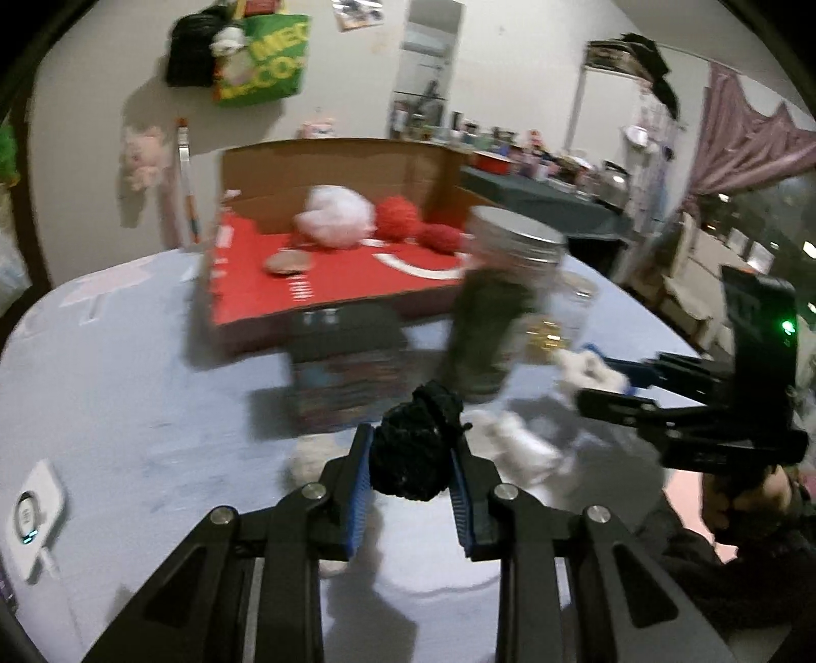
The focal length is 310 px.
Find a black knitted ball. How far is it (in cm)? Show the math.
Pixel: (408, 454)
Edges: (377, 425), (451, 453)
Apparent size = √((451 - 377)² + (453 - 425)²) = 79 px
True size ≈ 2.7 cm
Depth = focal length · true size / apparent size = 310 · 2.7 / 79 = 10.6 cm
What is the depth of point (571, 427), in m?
0.214
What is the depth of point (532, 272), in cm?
15.8
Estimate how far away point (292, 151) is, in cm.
33.6
